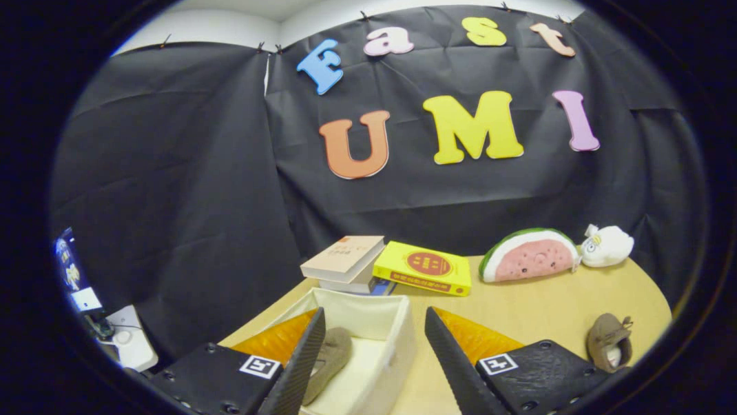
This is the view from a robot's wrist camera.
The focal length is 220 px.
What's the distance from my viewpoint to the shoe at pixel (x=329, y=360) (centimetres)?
around 30.1 centimetres
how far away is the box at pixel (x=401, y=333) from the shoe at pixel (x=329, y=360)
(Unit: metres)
around 0.169 metres
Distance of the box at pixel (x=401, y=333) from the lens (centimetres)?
around 26.1 centimetres
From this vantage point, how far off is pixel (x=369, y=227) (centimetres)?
around 98.6 centimetres
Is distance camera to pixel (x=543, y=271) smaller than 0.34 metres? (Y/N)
N
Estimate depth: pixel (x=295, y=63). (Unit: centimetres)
around 92.7 centimetres
